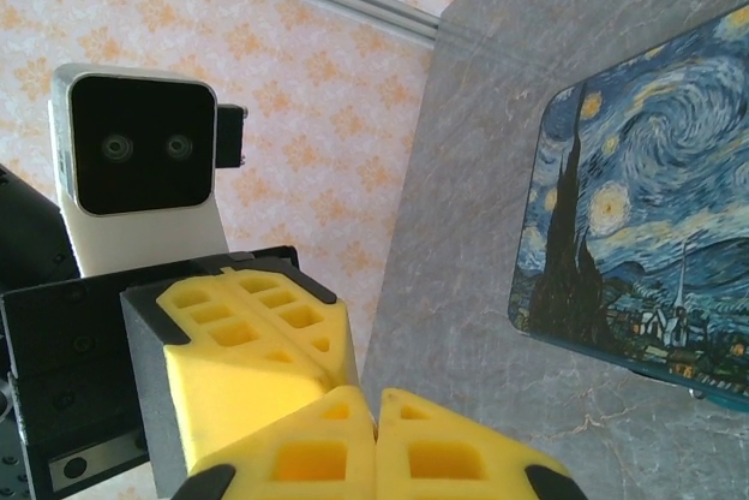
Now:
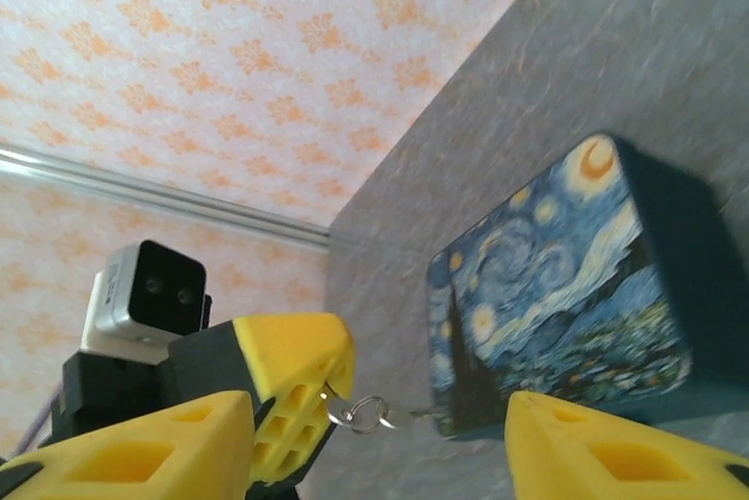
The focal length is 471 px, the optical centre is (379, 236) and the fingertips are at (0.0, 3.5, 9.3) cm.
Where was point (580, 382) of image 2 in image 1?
[747, 360]
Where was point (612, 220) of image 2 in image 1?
out of view
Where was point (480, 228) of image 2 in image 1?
[647, 62]
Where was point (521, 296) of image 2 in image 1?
[686, 191]
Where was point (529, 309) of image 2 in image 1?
[694, 216]
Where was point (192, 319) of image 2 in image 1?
[202, 174]
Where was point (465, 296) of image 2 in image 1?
[592, 161]
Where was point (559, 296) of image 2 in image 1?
out of view
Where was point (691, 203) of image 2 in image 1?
out of view
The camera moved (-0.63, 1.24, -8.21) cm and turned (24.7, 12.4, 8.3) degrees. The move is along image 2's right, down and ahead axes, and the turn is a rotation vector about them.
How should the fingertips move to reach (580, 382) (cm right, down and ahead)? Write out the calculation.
Same point in image 1: (747, 360)
Lens distortion: small
With the camera's turn undone = (747, 360) rotated by (-24.7, -12.4, -8.3) degrees = (684, 524)
Parallax in y = 524 - 382 = 142 px
Pixels from centre = 524 - 236 = 288 px
Depth = (focal length * move down - pixels from centre * move ahead) / parallax = (471 * 1.24 - 288 * (-8.21)) / 142 = (584.04 - (-2364.48)) / 142 = 2948.52 / 142 = 20.8 cm
Right of the camera = (x - centre x) * depth / focal length = (580 - 379) * 20.8 / 471 = 8.9 cm
Down from the camera = (y - centre y) * depth / focal length = (382 - 236) * 20.8 / 471 = 6.4 cm
From the fingertips = (right, down, depth) - fingertips = (8.9, 6.4, 20.8) - (0.0, 3.5, 9.3) = (8.9, 2.9, 11.5) cm
Between the fingers? no
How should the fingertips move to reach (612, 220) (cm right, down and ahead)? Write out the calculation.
Same point in image 1: out of view, so can't triangulate
Depth by eye: about 21.3 cm
Right of the camera = (x - centre x) * depth / focal length = (612 - 379) * 21.3 / 471 = 10.5 cm
Down from the camera = (y - centre y) * depth / focal length = (220 - 236) * 21.3 / 471 = -0.7 cm
From the fingertips = (right, down, depth) - fingertips = (10.5, -0.7, 21.3) - (0.0, 3.5, 9.3) = (10.5, -4.2, 12.0) cm
Between the fingers? no
